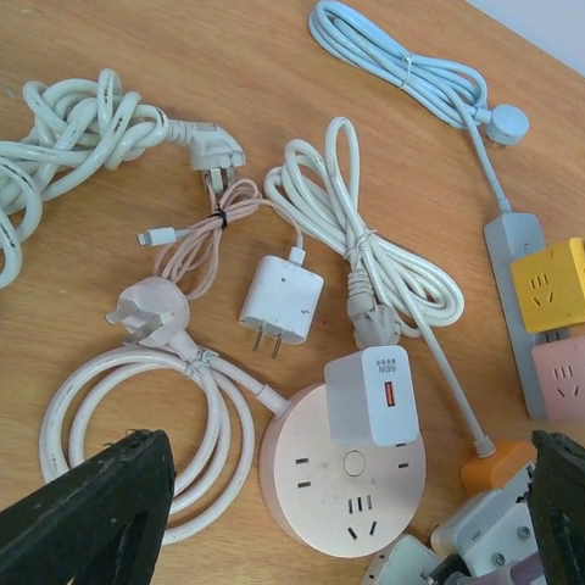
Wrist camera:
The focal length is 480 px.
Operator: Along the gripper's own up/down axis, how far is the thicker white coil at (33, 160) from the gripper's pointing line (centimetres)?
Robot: 2.6 up
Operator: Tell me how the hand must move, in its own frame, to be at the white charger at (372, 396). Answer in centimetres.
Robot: 1.1 right, 8.1 down, 12.1 forward
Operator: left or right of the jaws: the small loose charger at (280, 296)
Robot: left
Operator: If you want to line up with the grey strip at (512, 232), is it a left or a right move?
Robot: right
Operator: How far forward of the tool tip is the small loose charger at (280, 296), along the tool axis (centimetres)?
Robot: 18.6
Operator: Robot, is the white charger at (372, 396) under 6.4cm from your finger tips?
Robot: no
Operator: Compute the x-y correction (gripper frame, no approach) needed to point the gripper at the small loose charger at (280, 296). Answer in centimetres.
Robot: 4.3 left, 5.8 down
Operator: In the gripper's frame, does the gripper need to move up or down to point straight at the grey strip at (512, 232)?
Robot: down
